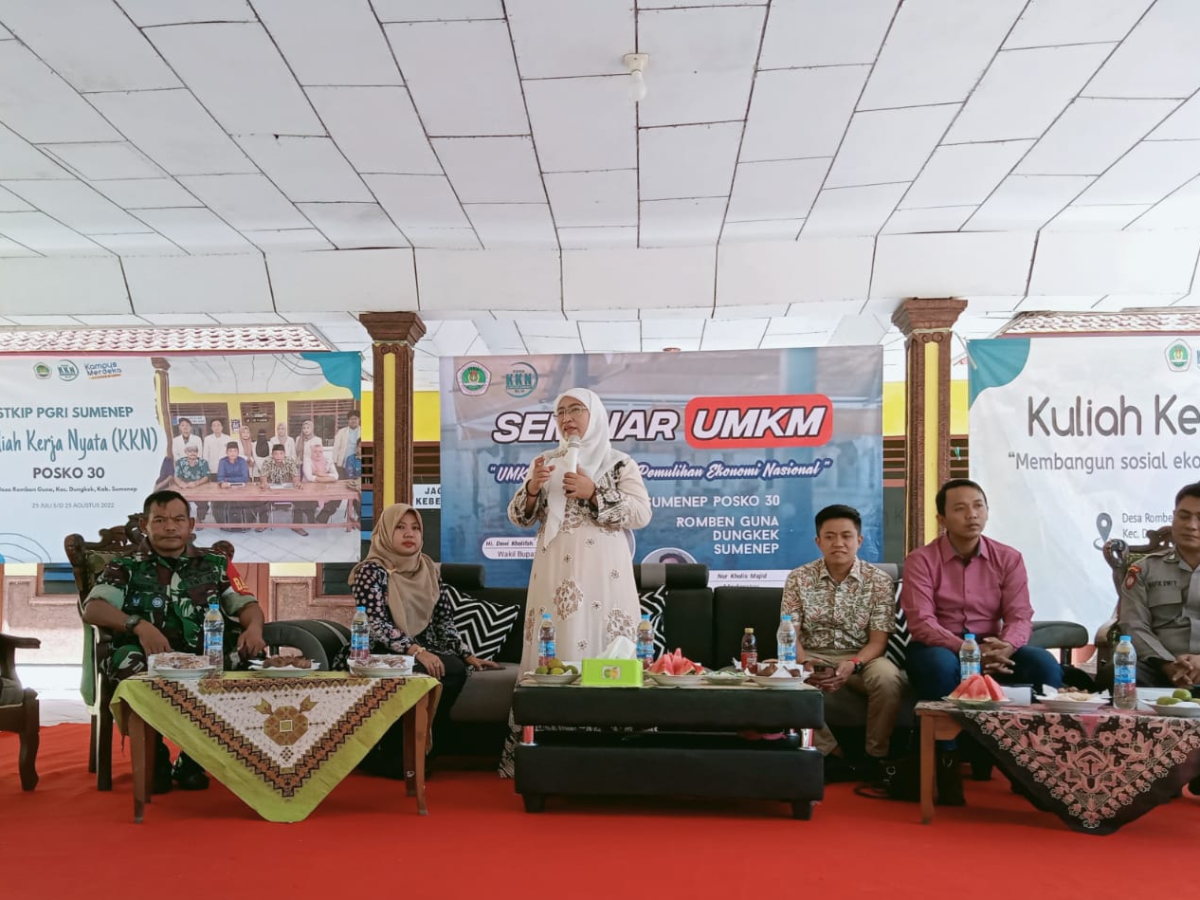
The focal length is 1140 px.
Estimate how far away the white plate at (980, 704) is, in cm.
340.6
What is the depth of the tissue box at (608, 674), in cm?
357.2
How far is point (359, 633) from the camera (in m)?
3.696
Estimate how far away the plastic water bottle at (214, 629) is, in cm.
380.1
